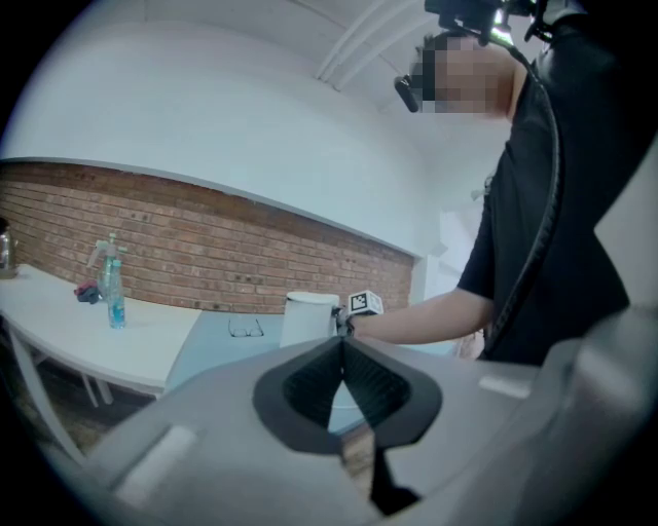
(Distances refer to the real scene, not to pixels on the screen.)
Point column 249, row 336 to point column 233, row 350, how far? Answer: approx 13.3 centimeters
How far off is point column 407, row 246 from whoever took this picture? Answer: 157.3 centimeters, roughly.
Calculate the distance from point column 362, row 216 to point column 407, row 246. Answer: Estimated: 72.3 centimeters.
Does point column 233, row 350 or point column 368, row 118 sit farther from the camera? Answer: Point column 368, row 118 is more distant.
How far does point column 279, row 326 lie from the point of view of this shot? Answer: Point column 279, row 326 sits about 76.1 centimeters away.
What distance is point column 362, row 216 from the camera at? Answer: About 118.7 centimeters from the camera.
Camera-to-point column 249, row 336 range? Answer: Point column 249, row 336 sits about 57.6 centimeters away.
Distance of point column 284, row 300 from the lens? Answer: Approximately 97.6 centimeters.
